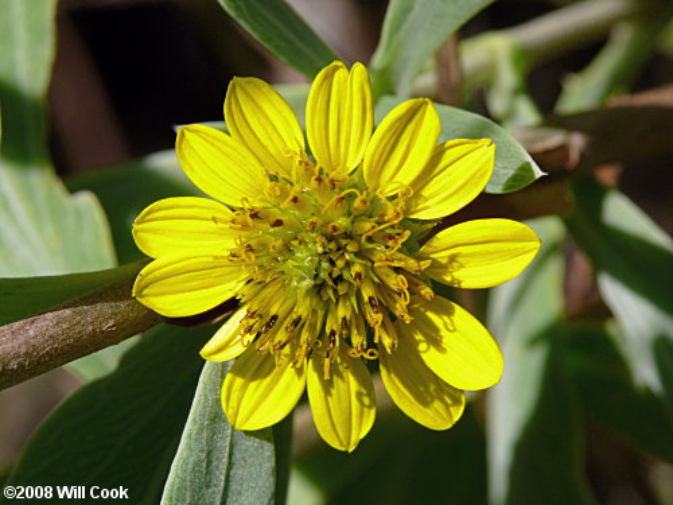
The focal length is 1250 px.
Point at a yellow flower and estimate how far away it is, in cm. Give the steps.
Pixel: (331, 256)
Edge pixels: (182, 131), (489, 385)
Size in the image = sqrt((489 - 182)^2 + (385 - 131)^2) = 398 px
Actual size: about 3.0 cm
Depth = focal length * actual size / size in the image = 1250 * 3.0 / 398 = 9.4 cm
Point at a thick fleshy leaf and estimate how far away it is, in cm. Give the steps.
Pixel: (481, 128)
Edge pixels: (384, 97), (540, 177)
Size in the image = sqrt((540 - 384)^2 + (177 - 97)^2) = 175 px
Actual size: about 1.3 cm
Depth = focal length * actual size / size in the image = 1250 * 1.3 / 175 = 9.3 cm
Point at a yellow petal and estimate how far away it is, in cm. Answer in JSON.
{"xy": [481, 252], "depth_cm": 9.2}
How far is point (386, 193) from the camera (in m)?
0.10
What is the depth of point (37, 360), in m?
0.09
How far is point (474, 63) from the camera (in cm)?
14.1
